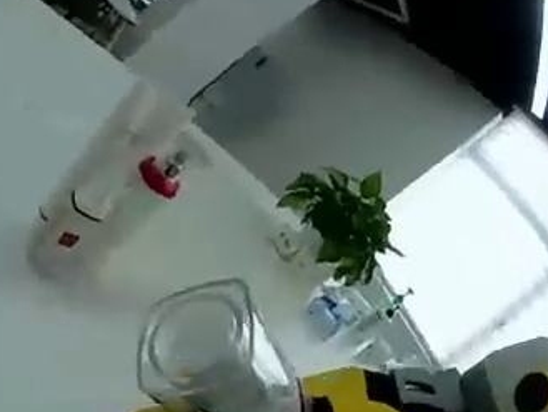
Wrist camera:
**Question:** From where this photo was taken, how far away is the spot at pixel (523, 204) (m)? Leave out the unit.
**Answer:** 2.1

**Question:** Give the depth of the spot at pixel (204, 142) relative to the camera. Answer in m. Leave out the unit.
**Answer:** 1.2

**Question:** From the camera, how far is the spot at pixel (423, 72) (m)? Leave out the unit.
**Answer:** 2.8

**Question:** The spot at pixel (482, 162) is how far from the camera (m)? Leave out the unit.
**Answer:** 2.4

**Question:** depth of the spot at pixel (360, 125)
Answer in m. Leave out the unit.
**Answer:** 2.9

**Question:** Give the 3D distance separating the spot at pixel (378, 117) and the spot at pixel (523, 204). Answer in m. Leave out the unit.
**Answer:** 1.4

